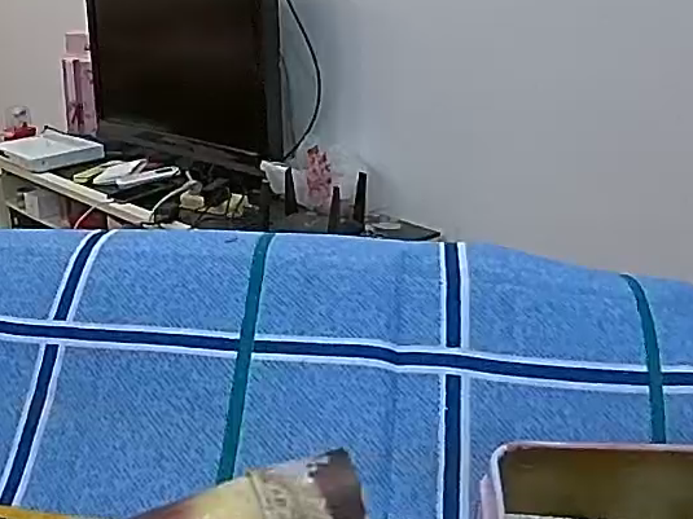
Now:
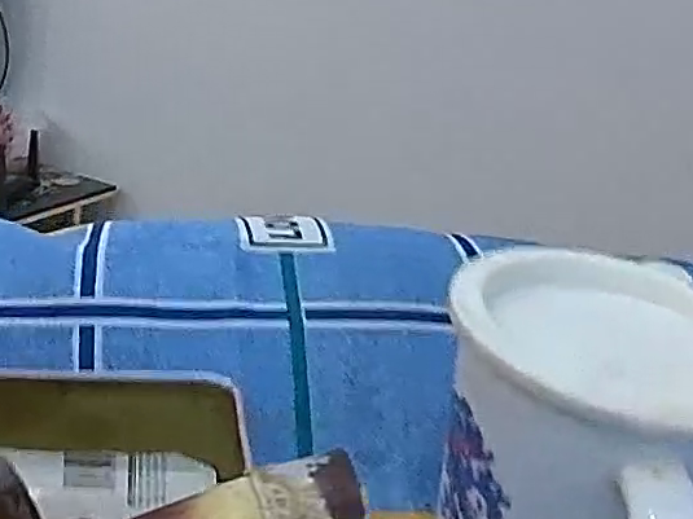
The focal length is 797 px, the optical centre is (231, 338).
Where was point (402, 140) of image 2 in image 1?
out of view
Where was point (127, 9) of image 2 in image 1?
[453, 52]
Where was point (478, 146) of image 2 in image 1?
out of view
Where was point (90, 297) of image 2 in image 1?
out of view
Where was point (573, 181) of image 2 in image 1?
out of view
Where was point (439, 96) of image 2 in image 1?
out of view
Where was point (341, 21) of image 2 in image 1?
[681, 72]
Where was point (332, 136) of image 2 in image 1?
[672, 189]
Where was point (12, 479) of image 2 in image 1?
out of view
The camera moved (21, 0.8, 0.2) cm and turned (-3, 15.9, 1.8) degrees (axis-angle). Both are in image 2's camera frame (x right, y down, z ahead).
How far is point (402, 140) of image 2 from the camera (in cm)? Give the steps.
Same point in image 1: out of view, so can't triangulate
Estimated depth ~ 121.5 cm
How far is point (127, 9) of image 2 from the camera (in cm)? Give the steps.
Same point in image 1: (453, 52)
Lens distortion: too large to triangulate
Estimated depth ~ 145.1 cm
